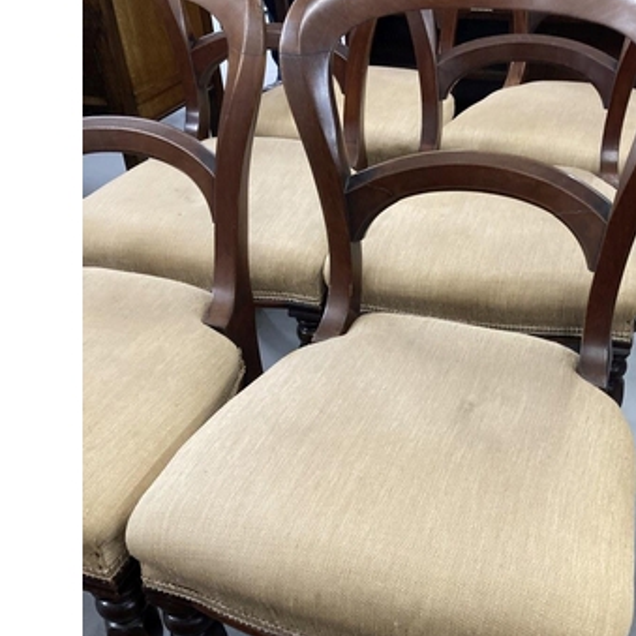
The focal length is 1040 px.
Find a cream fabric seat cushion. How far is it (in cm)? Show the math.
Location: (413, 507)
Edge pixels: (151, 488), (631, 530)
Span in pixels = √((631 − 151)² + (530 − 488)²) = 482 px
True span ≈ 44.4 cm
Depth = focal length × true span ÷ span in pixels = 1040 × 44.4 ÷ 482 = 95.8 cm
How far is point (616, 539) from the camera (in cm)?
93.7
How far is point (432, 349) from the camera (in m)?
1.15
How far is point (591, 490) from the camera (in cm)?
96.6
